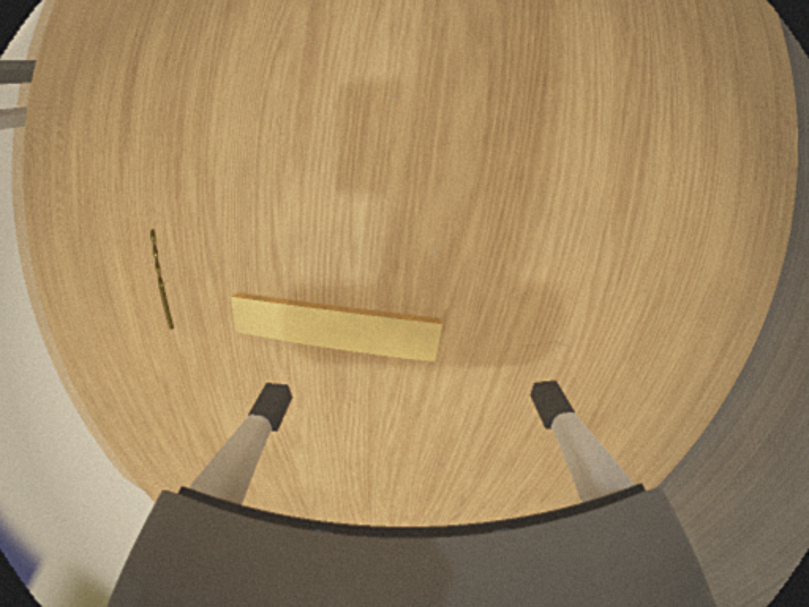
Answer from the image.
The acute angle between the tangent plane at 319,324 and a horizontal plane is 0°.
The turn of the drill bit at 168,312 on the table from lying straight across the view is 86°.
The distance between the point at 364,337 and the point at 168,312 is 5.0 inches.
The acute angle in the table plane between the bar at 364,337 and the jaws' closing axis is 7°.
